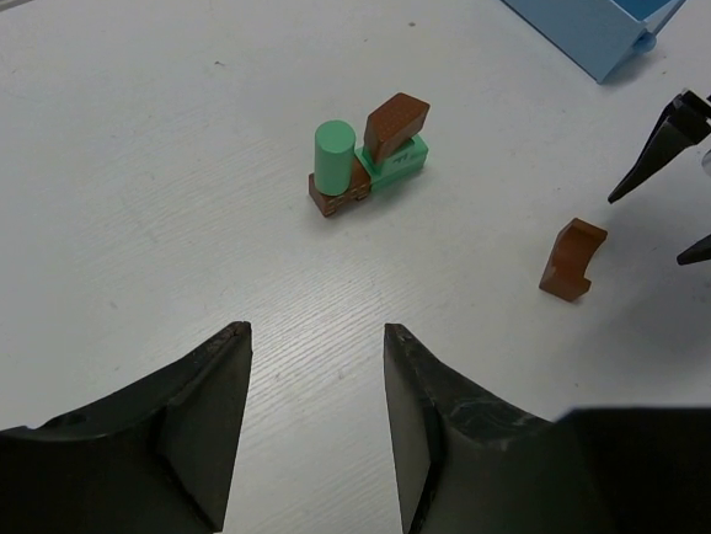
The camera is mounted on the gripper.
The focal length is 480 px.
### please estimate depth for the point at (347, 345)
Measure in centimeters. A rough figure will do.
38

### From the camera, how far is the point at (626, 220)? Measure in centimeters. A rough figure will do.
45

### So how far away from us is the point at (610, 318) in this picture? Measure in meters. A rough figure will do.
0.41

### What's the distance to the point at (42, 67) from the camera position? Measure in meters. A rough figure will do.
0.46

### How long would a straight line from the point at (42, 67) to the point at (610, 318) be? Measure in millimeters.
573

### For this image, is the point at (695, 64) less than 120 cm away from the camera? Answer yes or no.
yes

